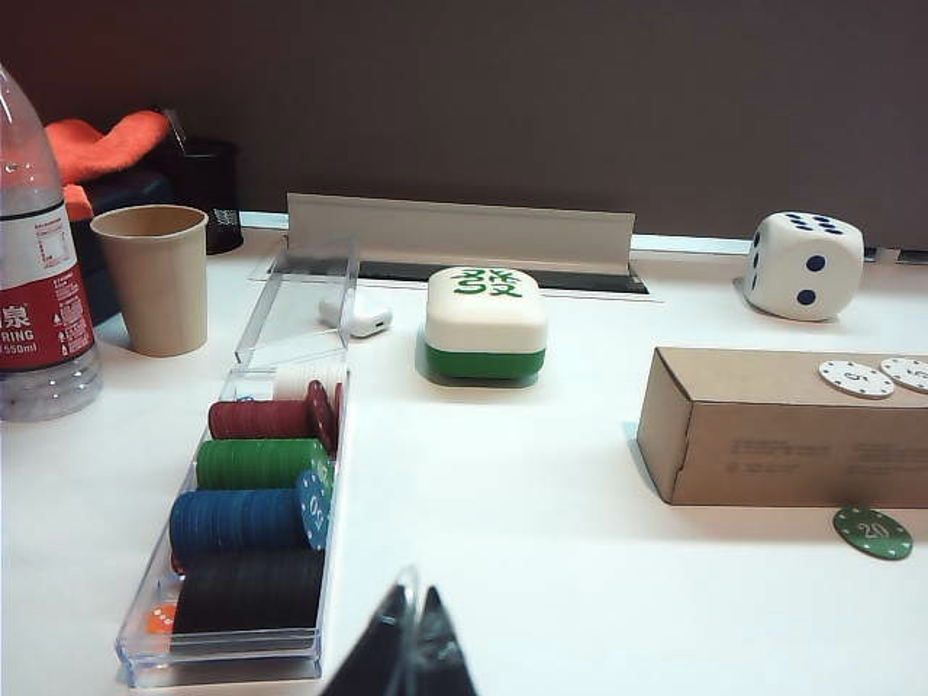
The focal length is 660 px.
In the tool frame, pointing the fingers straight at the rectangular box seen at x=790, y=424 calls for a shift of 17 cm to the right and 12 cm down.
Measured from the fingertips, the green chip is 35 cm away.
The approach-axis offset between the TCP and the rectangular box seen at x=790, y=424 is 22 cm.
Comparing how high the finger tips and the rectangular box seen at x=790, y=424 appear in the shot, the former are lower.
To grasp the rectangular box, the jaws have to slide right.
